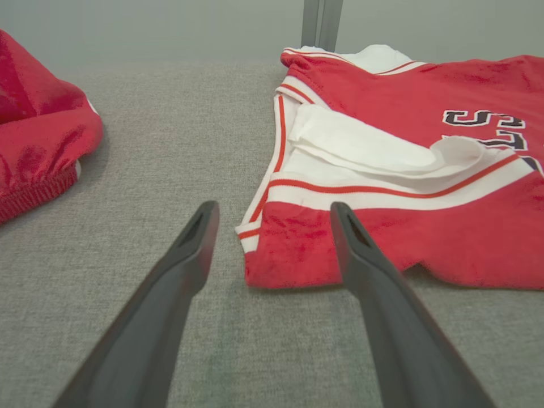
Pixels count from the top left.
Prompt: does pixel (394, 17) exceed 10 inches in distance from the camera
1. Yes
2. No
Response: 1

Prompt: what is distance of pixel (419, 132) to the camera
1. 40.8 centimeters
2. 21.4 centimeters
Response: 2

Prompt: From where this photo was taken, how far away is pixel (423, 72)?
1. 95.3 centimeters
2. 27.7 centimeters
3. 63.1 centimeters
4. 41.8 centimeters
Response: 2

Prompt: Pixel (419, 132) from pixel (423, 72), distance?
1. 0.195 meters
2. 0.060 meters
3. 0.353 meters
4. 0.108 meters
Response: 4

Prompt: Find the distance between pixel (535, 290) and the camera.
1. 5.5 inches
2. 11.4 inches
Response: 1

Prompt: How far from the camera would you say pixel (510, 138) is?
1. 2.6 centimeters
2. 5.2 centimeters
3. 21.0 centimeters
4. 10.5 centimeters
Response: 3

